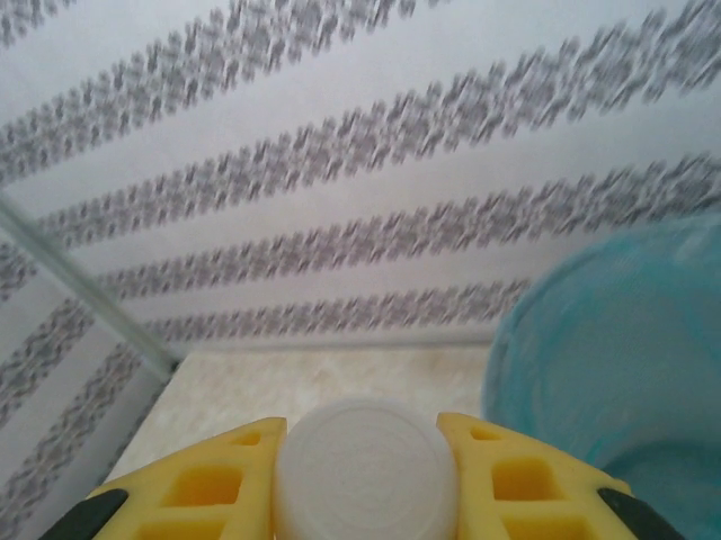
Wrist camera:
What's the camera's distance to the blue-lined bin at column 620, row 360? -> about 34.7 cm
How much distance separates the camera from the spot at pixel column 292, row 63? -> about 44.1 cm
Is the spot at pixel column 598, row 149 in front of the spot at pixel column 176, row 303, as seen from the camera? Reply YES or NO. -> YES
In terms of distance from the camera, does the spot at pixel column 436, row 127 exceed the spot at pixel column 25, row 174? Reply YES or NO. -> NO
